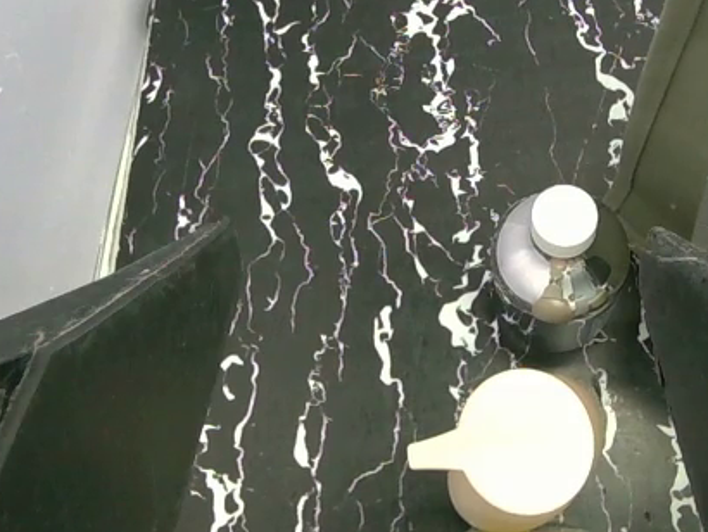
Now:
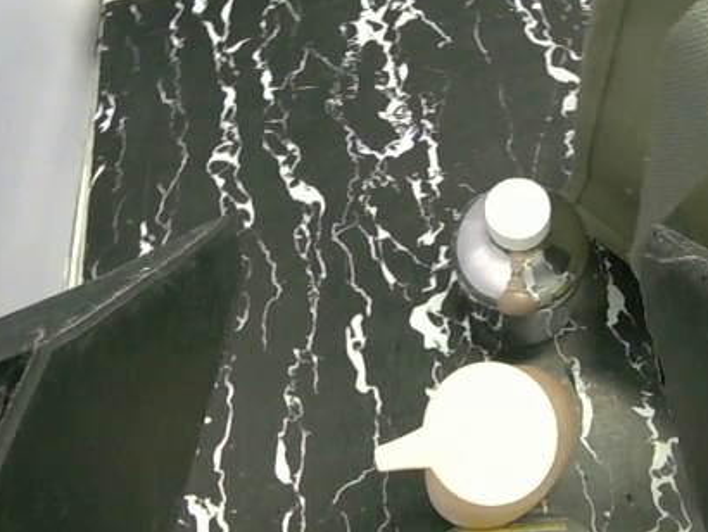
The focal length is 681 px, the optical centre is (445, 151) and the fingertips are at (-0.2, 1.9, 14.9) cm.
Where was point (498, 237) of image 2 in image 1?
[541, 243]
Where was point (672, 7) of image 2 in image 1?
out of view
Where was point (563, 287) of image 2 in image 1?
[601, 299]
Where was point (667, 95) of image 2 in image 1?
out of view
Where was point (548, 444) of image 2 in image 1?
[584, 461]
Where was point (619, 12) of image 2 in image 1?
[688, 26]
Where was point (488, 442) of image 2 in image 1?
[523, 451]
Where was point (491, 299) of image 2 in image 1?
[526, 303]
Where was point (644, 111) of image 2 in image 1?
out of view
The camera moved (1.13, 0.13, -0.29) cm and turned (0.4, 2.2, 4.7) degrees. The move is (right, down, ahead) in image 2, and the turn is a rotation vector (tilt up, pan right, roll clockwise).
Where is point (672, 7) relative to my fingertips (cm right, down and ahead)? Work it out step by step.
Same point in image 1: out of view, so can't triangulate
Depth by eye: about 23.8 cm
Right of the camera = (x - centre x) * depth / focal length = (672 - 445) * 23.8 / 681 = 7.9 cm
Down from the camera = (y - centre y) * depth / focal length = (7 - 151) * 23.8 / 681 = -5.0 cm
Offset = (right, down, depth) - fingertips = (7.9, -5.0, 23.8) - (-0.2, 1.9, 14.9) = (8.1, -6.9, 8.9) cm
Would the fingertips close on that exact spot? no
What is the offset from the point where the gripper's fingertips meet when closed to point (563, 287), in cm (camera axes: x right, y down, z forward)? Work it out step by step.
Same point in image 1: (601, 299)
Lens distortion: small
With the camera's turn undone = (601, 299) rotated by (-0.4, -2.2, -4.7) degrees = (586, 291)
Shift in x = 586 - 563 = 23 px
Pixels from centre = 586 - 445 = 141 px
Depth = (focal length * move right - pixels from centre * move ahead) / shift = (681 * 1.13 - 141 * (-0.29)) / 23 = (769.53 - (-40.89)) / 23 = 810.42 / 23 = 35.2 cm
Right of the camera = (x - centre x) * depth / focal length = (563 - 445) * 35.2 / 681 = 6.1 cm
Down from the camera = (y - centre y) * depth / focal length = (287 - 151) * 35.2 / 681 = 7.0 cm
Offset = (right, down, depth) - fingertips = (6.1, 7.0, 35.2) - (-0.2, 1.9, 14.9) = (6.3, 5.1, 20.3) cm
Would the fingertips close on that exact spot? no
